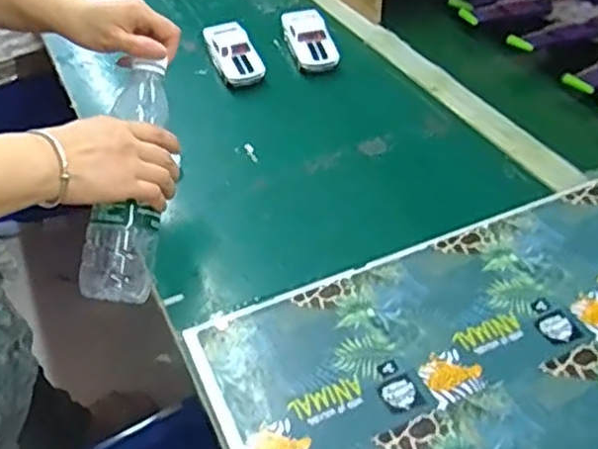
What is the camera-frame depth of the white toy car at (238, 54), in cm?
84.9
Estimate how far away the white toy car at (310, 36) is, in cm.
87.1
